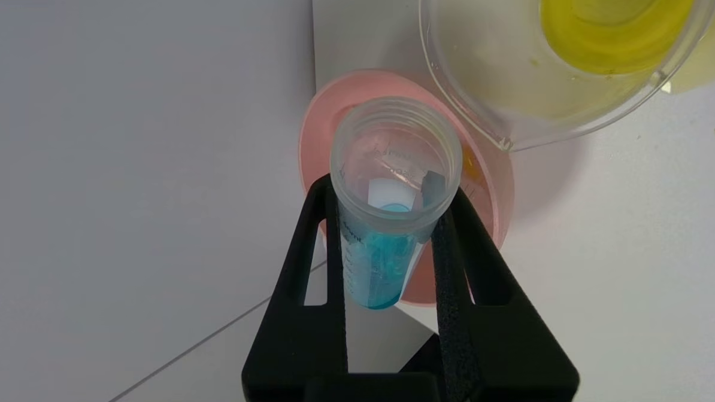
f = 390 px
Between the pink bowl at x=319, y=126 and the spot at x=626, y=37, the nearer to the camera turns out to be the spot at x=626, y=37.
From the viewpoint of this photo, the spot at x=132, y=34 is 225 mm away.
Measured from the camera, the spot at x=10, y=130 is 198 mm away.
